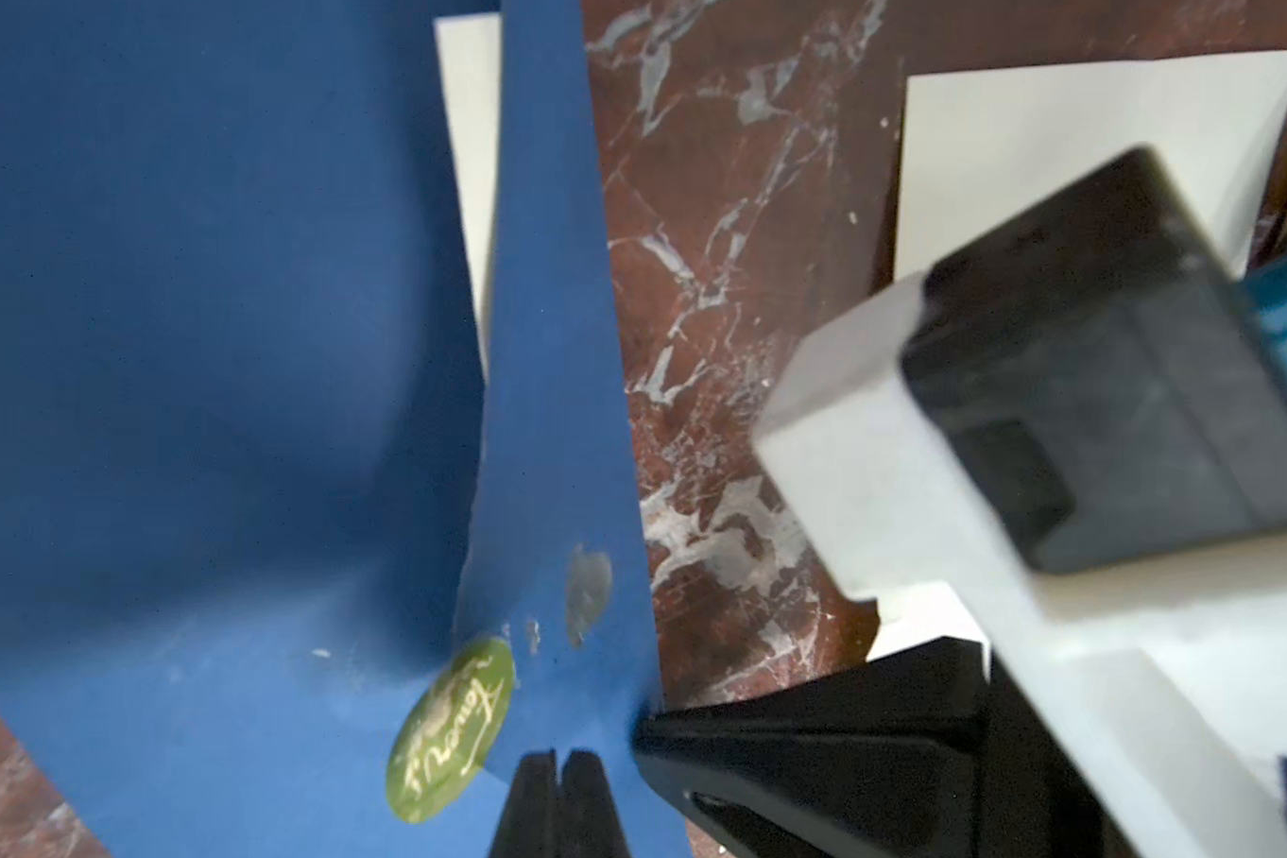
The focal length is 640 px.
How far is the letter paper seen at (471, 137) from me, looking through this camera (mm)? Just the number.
98
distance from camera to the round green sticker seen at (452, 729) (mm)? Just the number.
112
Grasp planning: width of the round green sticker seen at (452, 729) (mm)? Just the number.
16
